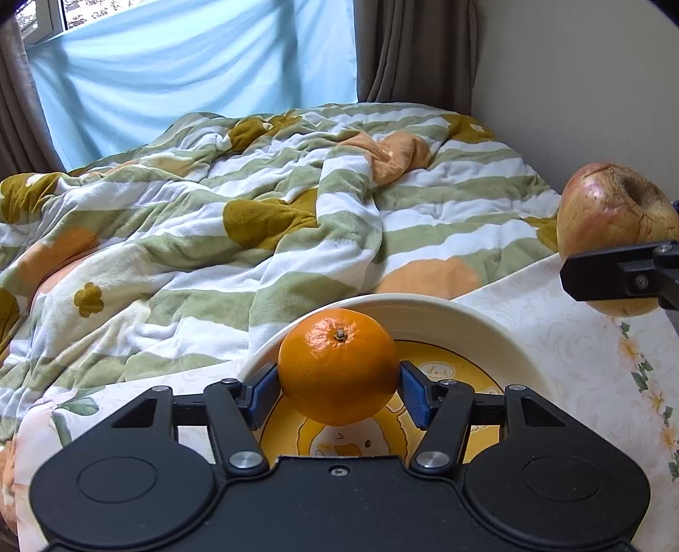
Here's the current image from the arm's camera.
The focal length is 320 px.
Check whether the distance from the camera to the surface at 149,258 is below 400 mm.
No.
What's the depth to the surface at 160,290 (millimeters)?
~485 mm.
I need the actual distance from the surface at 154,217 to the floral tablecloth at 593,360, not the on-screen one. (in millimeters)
~741 mm.
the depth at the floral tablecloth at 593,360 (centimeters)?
~19.1 cm.
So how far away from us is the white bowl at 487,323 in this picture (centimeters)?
~17.7 cm.
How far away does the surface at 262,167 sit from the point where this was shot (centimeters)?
~70.8 cm.
